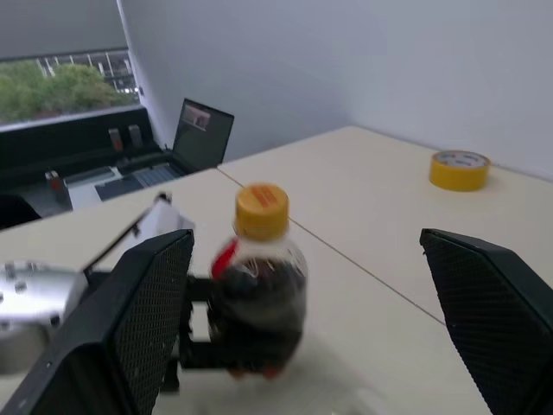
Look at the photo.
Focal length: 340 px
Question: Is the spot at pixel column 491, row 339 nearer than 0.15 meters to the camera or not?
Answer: yes

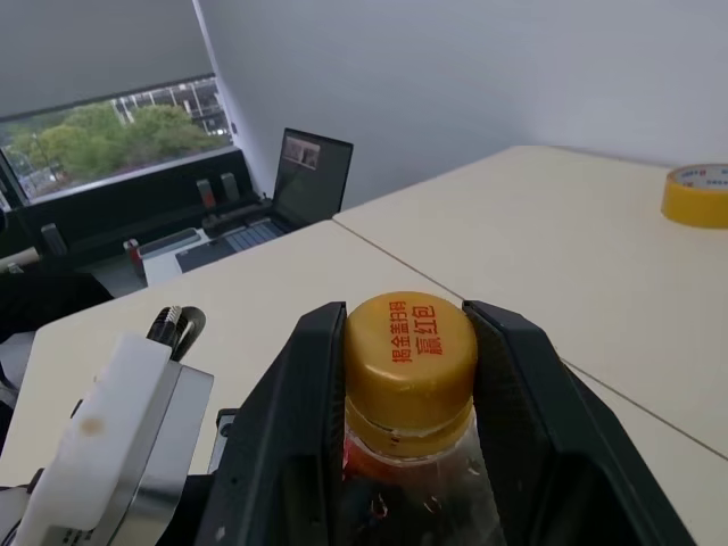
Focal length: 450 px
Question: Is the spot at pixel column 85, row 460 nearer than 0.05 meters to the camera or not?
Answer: no

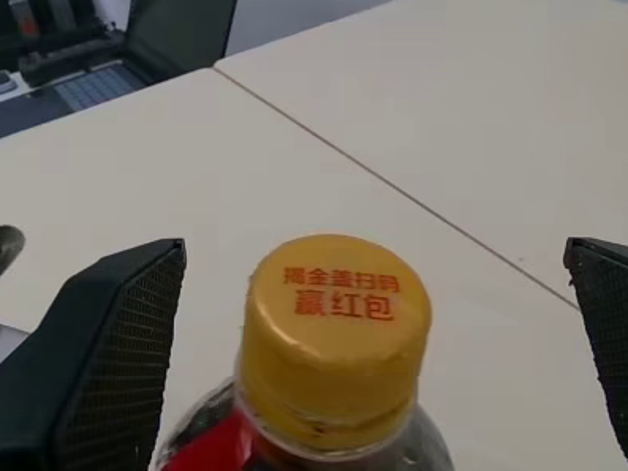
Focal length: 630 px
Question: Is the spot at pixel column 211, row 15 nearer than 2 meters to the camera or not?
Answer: yes

